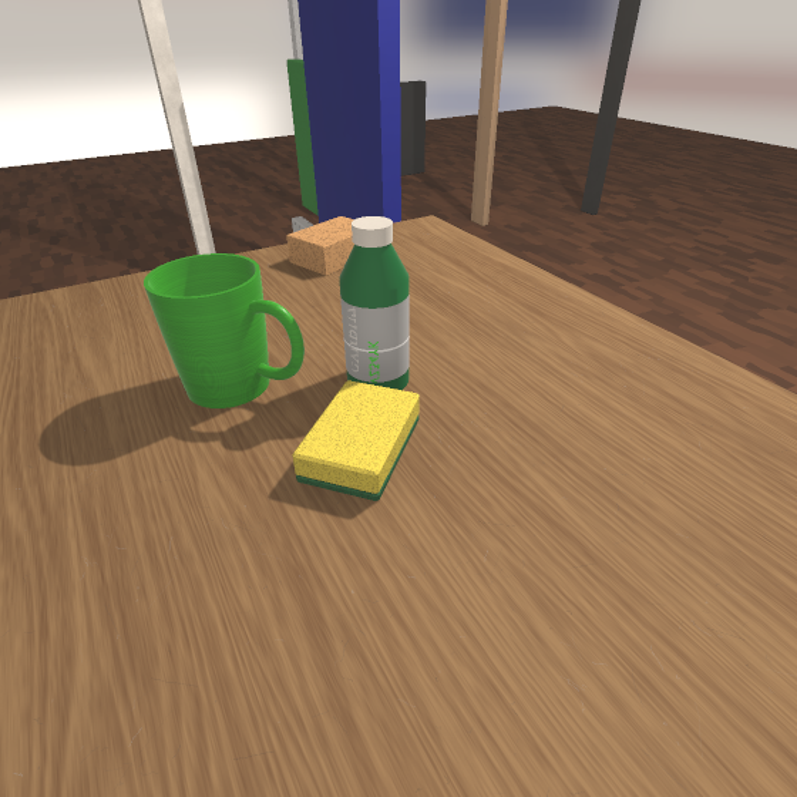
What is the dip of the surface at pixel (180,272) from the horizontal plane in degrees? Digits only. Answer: 88
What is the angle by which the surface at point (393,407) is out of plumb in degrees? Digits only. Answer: 90
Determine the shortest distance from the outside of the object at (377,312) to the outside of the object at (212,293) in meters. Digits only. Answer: 0.037
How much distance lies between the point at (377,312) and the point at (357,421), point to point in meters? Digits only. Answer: 0.085
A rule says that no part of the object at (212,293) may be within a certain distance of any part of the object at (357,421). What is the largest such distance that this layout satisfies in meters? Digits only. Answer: 0.036
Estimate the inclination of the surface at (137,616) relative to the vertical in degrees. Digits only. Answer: 90
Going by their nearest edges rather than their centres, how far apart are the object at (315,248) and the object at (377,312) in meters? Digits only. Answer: 0.208
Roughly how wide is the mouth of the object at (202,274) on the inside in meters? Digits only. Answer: 0.078
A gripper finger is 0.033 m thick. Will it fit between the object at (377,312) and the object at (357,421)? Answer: No
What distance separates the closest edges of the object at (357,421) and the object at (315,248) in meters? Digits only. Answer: 0.267
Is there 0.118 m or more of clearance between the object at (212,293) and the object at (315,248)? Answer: Yes
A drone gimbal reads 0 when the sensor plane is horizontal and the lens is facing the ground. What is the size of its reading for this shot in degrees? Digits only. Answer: 54
